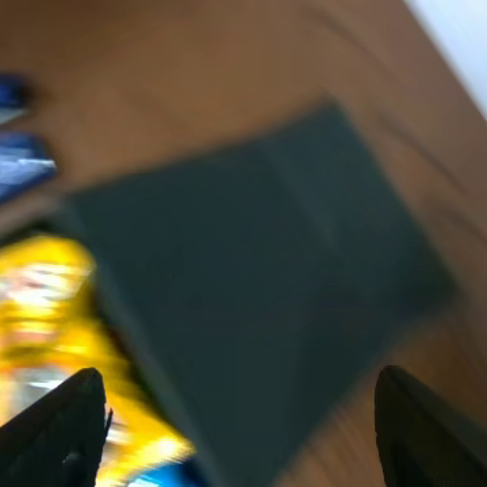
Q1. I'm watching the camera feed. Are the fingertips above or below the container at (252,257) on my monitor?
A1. The fingertips appear below the container at (252,257) in the picture.

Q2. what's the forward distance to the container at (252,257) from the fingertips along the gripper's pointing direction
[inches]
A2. Around 7.6 in forward.

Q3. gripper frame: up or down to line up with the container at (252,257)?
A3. It's down in the gripper's frame.

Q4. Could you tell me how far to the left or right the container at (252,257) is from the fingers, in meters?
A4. Roughly 0.011 m right.

